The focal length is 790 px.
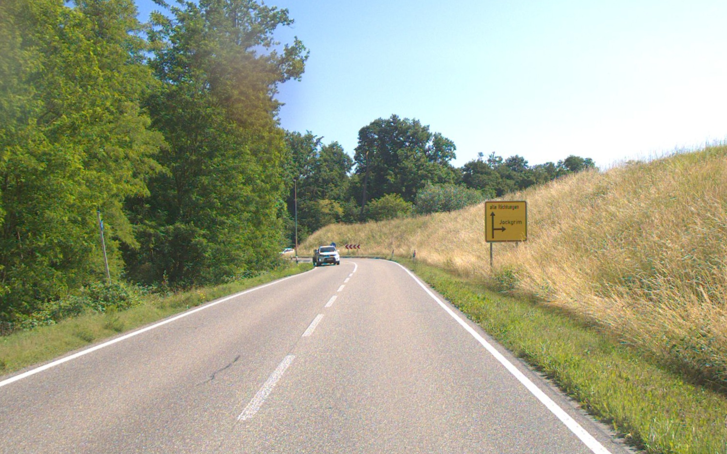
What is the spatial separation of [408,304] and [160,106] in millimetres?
16837

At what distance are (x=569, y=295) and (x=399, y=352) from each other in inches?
246

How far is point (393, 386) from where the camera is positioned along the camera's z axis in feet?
27.1

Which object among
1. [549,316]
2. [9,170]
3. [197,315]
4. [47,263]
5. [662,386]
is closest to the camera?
[662,386]

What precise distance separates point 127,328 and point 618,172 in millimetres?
21862

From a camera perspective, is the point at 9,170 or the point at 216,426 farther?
the point at 9,170

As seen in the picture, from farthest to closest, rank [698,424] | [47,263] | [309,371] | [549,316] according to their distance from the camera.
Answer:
[47,263] → [549,316] → [309,371] → [698,424]

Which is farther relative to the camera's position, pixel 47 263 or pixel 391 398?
pixel 47 263

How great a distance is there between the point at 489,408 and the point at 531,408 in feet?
1.54

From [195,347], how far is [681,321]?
6.74 meters

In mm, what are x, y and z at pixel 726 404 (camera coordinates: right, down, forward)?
(3451, 1614, 7326)

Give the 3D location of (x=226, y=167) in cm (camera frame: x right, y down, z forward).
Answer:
(-602, -251, 3488)

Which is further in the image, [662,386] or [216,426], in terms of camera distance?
[662,386]

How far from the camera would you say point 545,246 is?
74.5 feet

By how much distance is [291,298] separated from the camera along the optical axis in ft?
69.7

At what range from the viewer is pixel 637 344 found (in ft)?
37.6

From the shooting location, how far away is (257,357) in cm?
1016

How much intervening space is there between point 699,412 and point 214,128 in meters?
28.0

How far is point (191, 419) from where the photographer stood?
6.71 meters

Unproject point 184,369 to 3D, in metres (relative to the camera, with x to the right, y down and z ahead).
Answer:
(-2.12, 1.62, 9.41)

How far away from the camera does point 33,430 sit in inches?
251

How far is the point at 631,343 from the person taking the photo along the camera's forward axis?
38.0 ft

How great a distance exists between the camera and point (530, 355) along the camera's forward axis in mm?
10418
